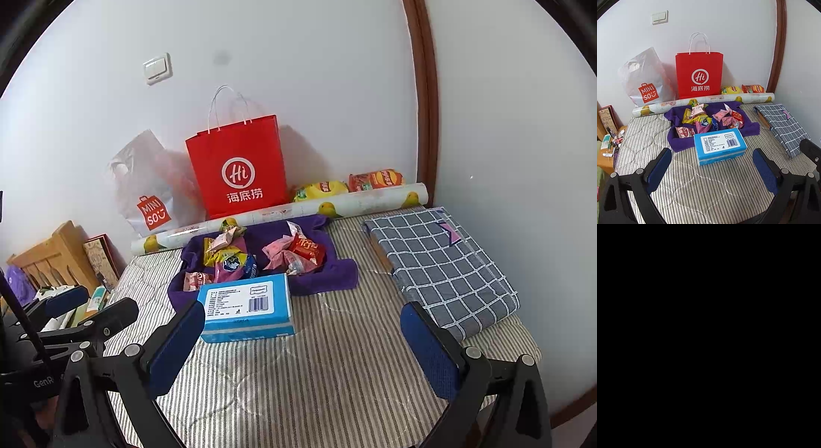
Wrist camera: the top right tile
Along the camera's viewing axis, the grey-and-white striped quilted mattress at pixel x=713, y=189 is 10 inches out.
In camera coordinates, the red MINISO logo at pixel x=648, y=93 has a depth of 18 inches.
Measured from the camera, the point at x=739, y=64 is 25 inches away.
The camera depth at the crumpled purple towel at pixel x=750, y=128 is 16 inches.
Of the folded grey checked cloth at pixel x=782, y=126 and the orange-red crisp packet at pixel x=752, y=88, the one sitting further away is the orange-red crisp packet.
The distance between the lens and the white label at pixel x=720, y=145 is 12 inches.
